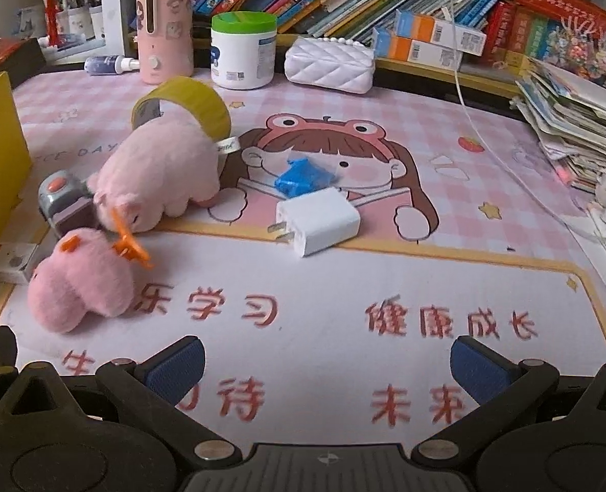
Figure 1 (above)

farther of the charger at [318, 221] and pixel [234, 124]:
Pixel [234, 124]
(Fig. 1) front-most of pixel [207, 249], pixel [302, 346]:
Pixel [302, 346]
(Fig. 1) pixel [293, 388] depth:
214 millimetres
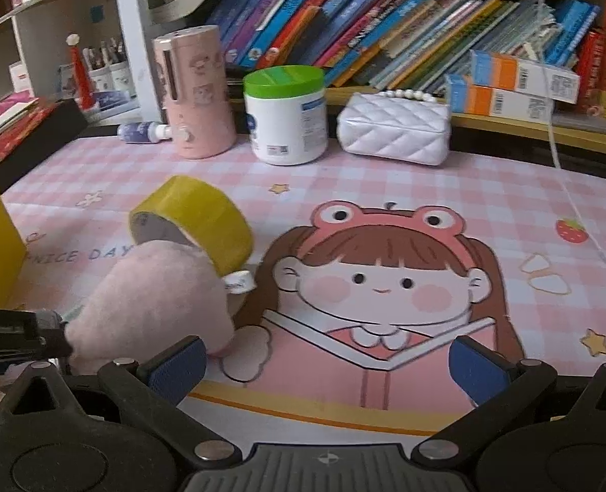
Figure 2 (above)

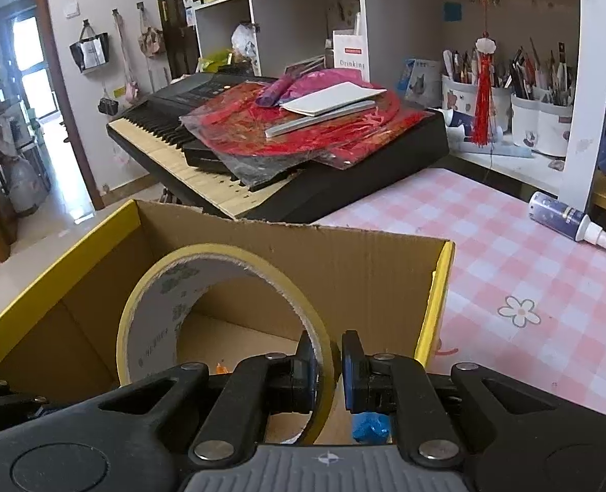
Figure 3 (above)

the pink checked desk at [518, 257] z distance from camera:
345 millimetres
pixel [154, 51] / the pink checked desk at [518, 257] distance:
2369 millimetres
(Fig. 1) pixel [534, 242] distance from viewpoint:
323 millimetres
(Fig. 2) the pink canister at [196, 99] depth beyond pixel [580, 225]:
106 millimetres
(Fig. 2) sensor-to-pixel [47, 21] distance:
627 millimetres
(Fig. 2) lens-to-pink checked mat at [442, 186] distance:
380 millimetres
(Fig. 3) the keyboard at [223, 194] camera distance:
498 millimetres
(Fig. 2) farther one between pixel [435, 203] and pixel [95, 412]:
Pixel [435, 203]
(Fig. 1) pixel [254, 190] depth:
340 millimetres
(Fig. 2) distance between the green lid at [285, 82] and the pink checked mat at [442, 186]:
198 millimetres
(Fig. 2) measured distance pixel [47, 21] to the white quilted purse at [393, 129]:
846 millimetres
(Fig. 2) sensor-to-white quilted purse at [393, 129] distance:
385 millimetres
